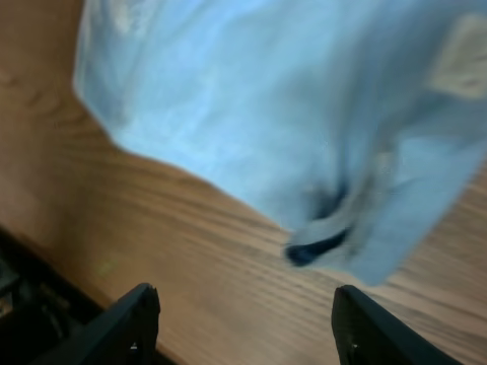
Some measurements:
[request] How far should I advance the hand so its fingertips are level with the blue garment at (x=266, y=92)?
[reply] 12.2 cm ahead.
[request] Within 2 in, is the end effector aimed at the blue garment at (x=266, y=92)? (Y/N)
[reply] Y
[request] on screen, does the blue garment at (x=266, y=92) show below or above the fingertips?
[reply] The blue garment at (x=266, y=92) appears above the fingertips in the photo.
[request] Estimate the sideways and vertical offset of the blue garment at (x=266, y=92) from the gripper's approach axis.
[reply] Shift 1.2 cm right and 3.9 cm up.
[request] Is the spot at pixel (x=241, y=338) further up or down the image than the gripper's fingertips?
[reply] The spot at pixel (x=241, y=338) is further down in the image.
